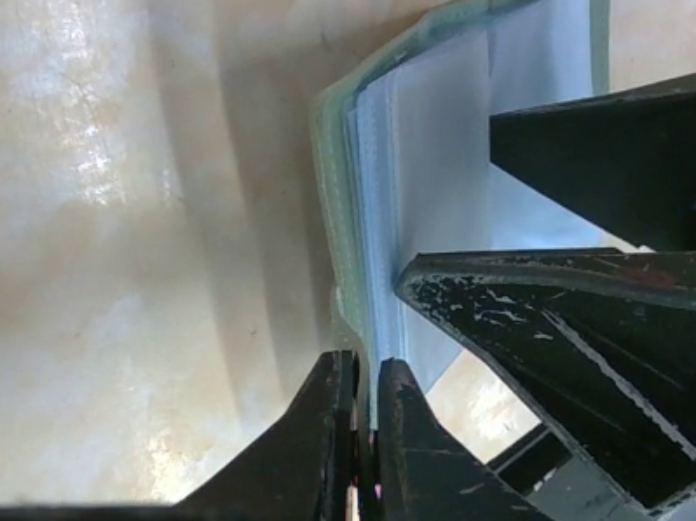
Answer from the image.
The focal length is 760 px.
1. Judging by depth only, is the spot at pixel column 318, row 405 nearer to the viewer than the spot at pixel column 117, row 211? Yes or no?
yes
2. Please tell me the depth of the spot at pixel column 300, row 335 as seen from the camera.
Somewhere near 8.3 in.
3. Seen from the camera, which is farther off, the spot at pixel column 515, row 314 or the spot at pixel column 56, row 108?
I'd go with the spot at pixel column 515, row 314.
